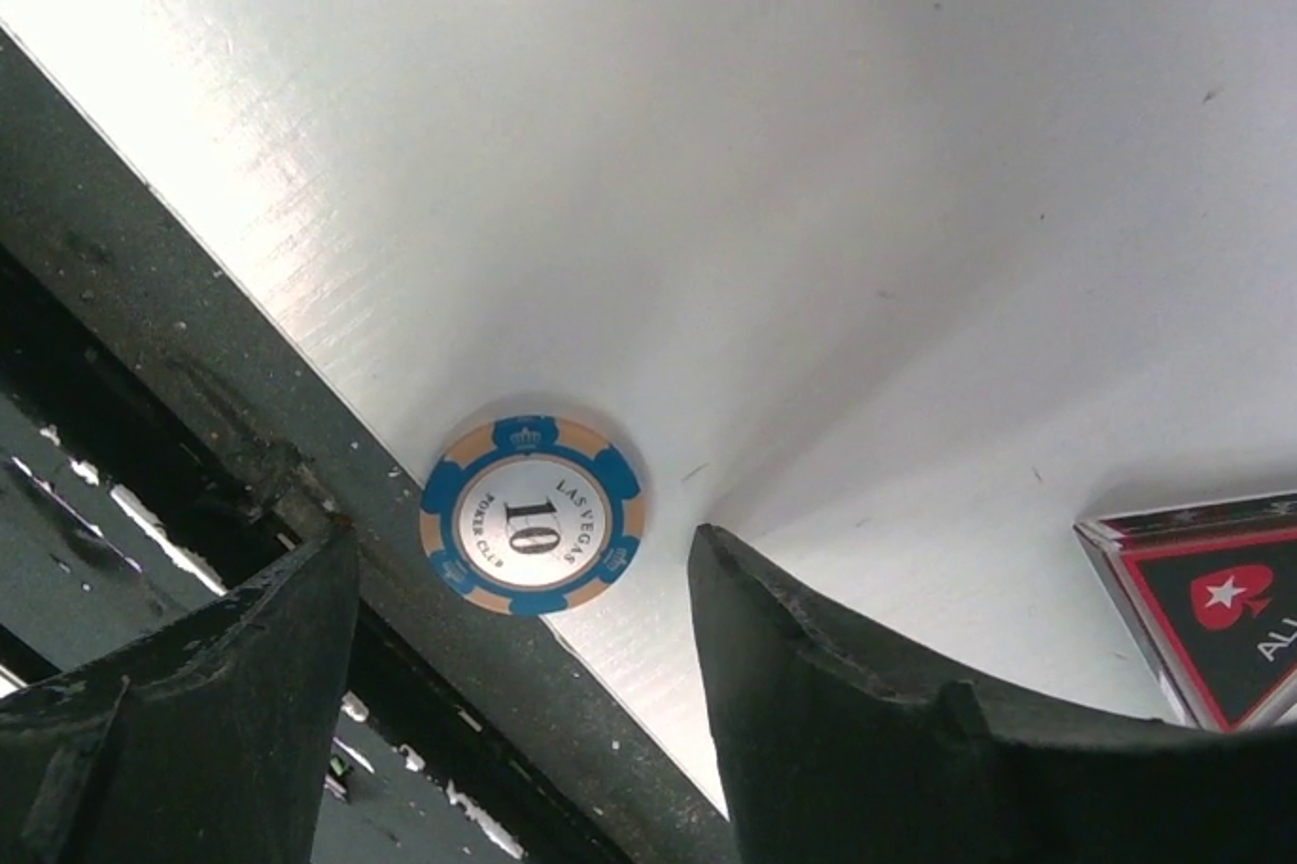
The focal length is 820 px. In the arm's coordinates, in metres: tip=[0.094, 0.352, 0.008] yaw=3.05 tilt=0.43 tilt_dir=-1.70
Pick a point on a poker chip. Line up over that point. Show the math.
Poker chip: at (534, 492)
Where the gripper would land: (523, 539)
Offset right in the image ~ 0.002 m
Offset up in the image ~ 0.010 m
Image right, in the arm's axes = (cos(yaw), sin(yaw)) = (cos(3.05), sin(3.05)) = (-0.996, 0.091)
Image up, in the arm's axes = (-sin(yaw), cos(yaw)) = (-0.091, -0.996)
Move = offset right * image right + offset up * image up = 0.002 * (-0.996, 0.091) + 0.010 * (-0.091, -0.996) = (-0.003, -0.010) m
Target = tip + move = (0.094, 0.352) + (-0.003, -0.010) = (0.091, 0.342) m
Distance to move = sqrt((-0.003)**2 + (-0.010)**2) = 0.010 m
Already lined up (within 0.02 m)? 0.010 < 0.02, so yes
